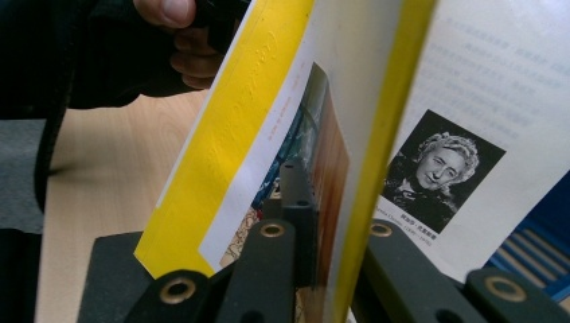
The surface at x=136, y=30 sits twenty-one centimetres from the camera.
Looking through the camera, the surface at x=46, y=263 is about twenty-two centimetres away.
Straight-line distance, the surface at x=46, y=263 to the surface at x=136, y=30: nineteen centimetres.
